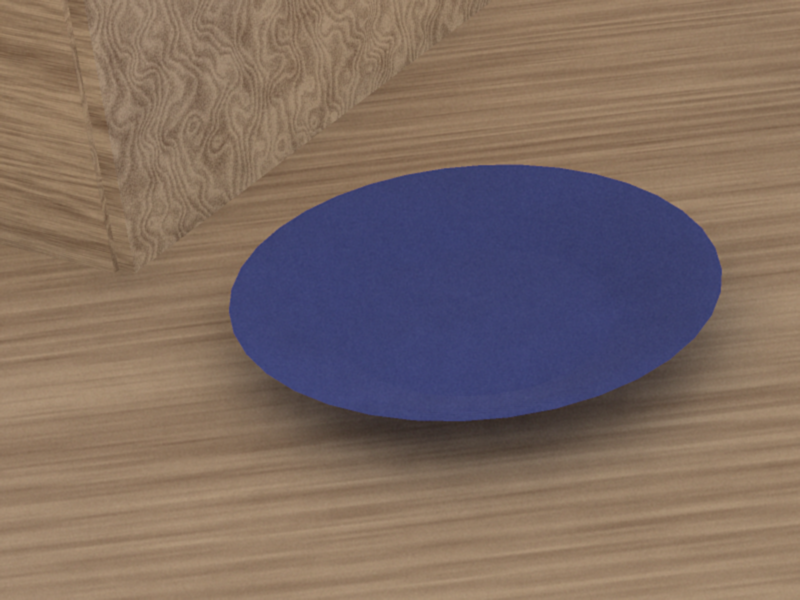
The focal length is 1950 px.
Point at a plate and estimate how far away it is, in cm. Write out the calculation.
Location: (475, 292)
Edges: (229, 313), (721, 272)
Size in the image = √((721 - 229)² + (313 - 272)²) = 494 px
Actual size ≈ 19.6 cm
Distance = focal length · actual size / size in the image = 1950 · 19.6 / 494 = 77.4 cm
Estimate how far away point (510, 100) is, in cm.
97.4
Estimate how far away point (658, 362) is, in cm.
72.2
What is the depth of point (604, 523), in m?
0.68
